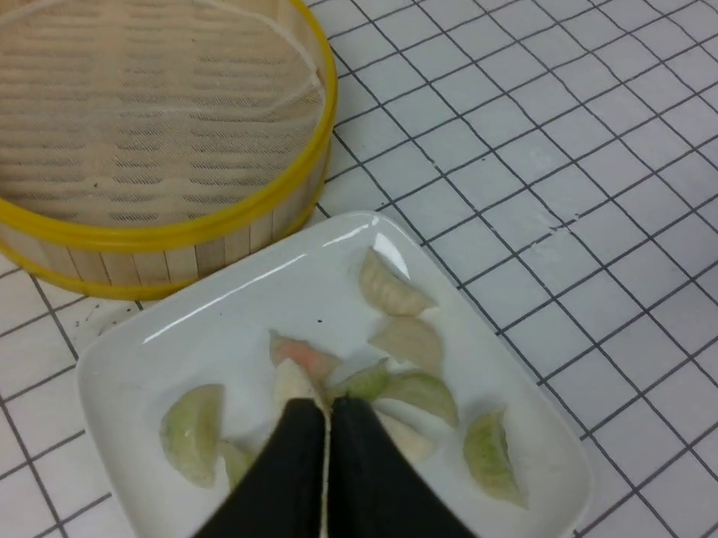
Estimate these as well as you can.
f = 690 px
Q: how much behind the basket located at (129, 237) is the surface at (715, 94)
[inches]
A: About 9.4 in
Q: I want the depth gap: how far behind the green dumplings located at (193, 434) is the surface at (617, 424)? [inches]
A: About 2.7 in
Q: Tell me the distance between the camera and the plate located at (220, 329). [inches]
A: About 15.8 in
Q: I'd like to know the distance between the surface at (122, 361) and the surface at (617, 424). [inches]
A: About 11.6 in
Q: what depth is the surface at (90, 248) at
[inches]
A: About 14.3 in
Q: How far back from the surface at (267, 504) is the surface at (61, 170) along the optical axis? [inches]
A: About 12.2 in
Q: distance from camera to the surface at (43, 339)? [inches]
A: About 15.5 in
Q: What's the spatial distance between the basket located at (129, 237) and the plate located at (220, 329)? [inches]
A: About 3.1 in
